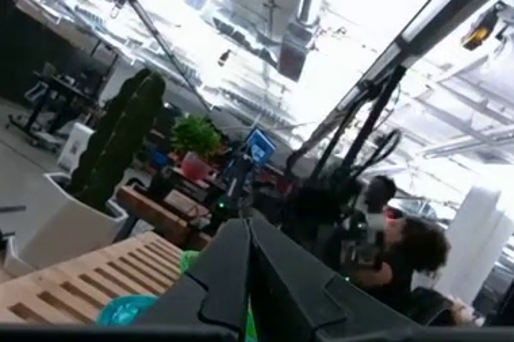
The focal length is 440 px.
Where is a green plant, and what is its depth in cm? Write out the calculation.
Pixel: (133, 107)
Opposite edges: (98, 127), (139, 148)
Span in the image = sqrt((139 - 98)^2 + (148 - 127)^2) = 46 px
True span: about 6.9 cm
Depth = focal length * true span / span in the image = 440 * 6.9 / 46 = 66.0 cm
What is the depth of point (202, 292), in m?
0.067
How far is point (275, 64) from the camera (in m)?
5.485
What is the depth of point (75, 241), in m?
0.598
